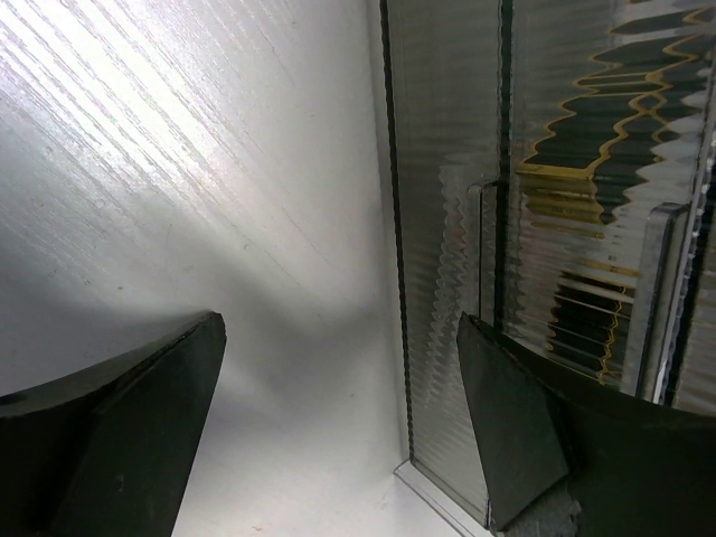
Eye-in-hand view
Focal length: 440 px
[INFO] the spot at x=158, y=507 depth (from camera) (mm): 102
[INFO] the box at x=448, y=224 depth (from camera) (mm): 155
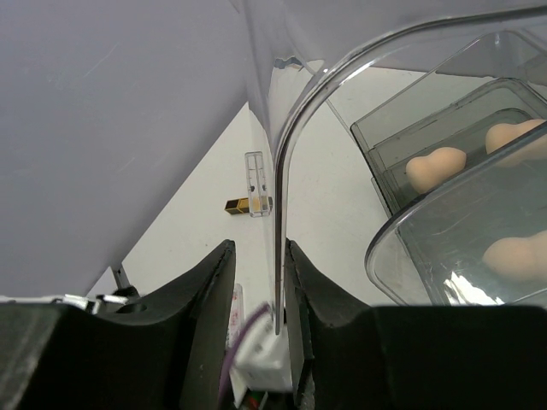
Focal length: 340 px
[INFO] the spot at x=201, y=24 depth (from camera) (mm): 802
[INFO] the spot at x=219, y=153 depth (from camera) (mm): 862
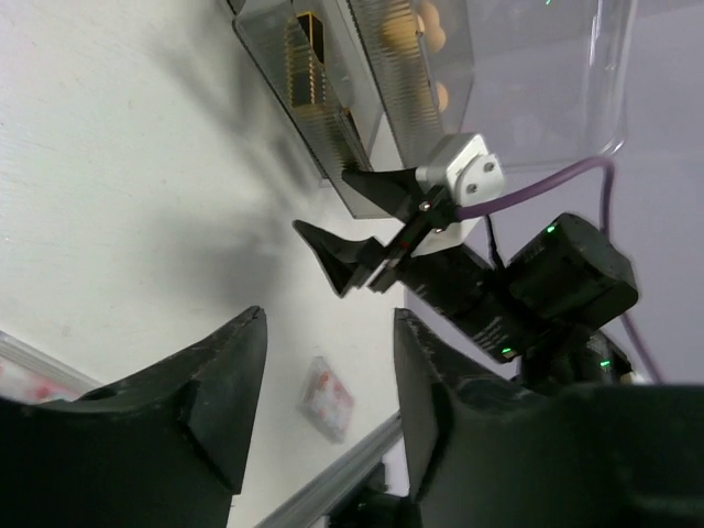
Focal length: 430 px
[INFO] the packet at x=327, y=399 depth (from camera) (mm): 534
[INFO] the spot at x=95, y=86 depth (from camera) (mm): 264
